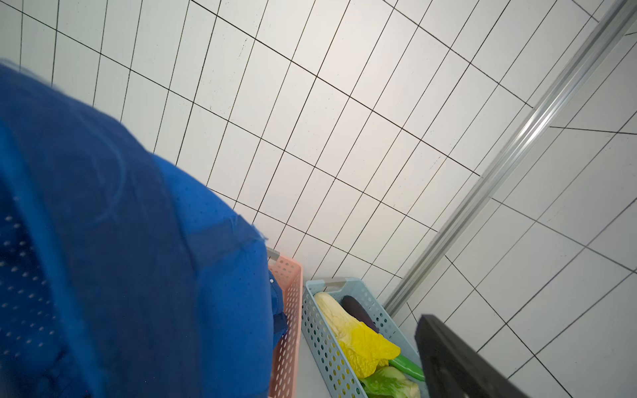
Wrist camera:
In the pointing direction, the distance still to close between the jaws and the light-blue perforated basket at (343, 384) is fifteen centimetres.
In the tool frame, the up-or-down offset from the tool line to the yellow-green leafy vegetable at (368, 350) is thirty-three centimetres down.
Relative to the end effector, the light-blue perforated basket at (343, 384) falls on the right.
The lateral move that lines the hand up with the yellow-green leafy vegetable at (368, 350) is eleven centimetres to the right.
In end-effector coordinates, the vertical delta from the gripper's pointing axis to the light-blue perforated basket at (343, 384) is thirty-six centimetres down.
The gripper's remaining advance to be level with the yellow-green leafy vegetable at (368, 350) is nineteen centimetres.
